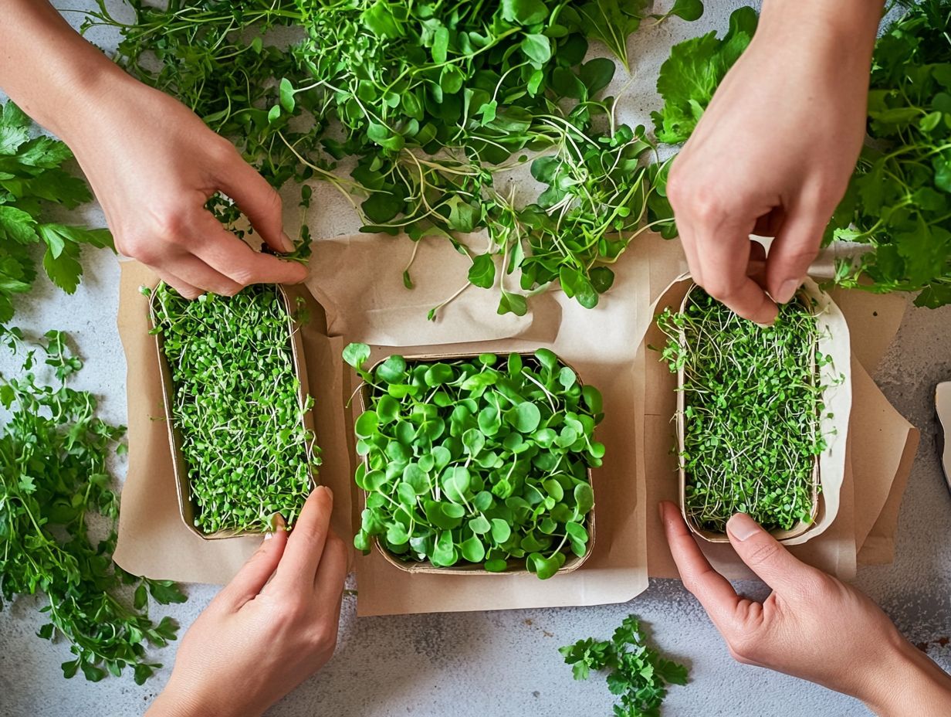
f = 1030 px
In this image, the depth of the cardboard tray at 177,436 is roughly 21 in.
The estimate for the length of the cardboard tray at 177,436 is 5 in.
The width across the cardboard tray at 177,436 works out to 3 in.
